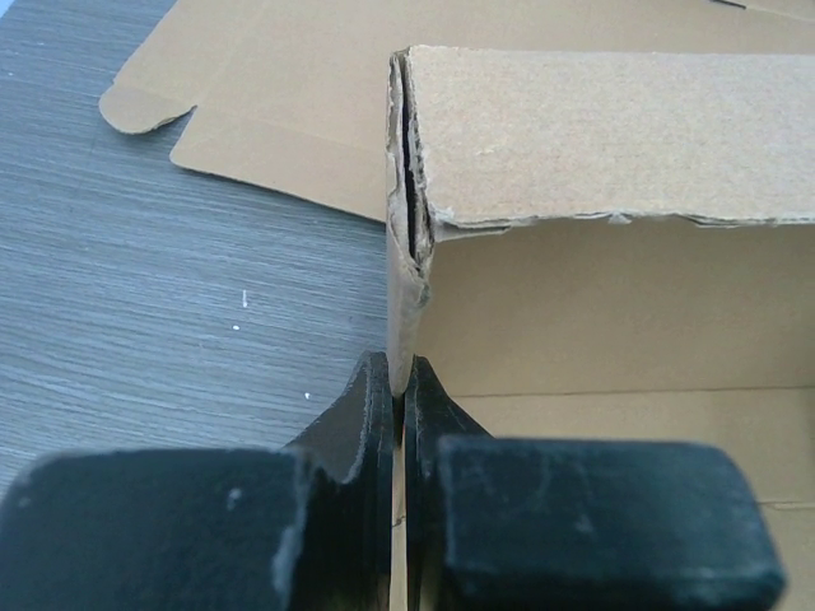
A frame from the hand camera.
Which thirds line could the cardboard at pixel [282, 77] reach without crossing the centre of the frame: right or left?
Left

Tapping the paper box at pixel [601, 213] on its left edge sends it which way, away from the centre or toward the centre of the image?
Away from the centre

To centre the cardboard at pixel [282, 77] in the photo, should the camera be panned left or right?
Left

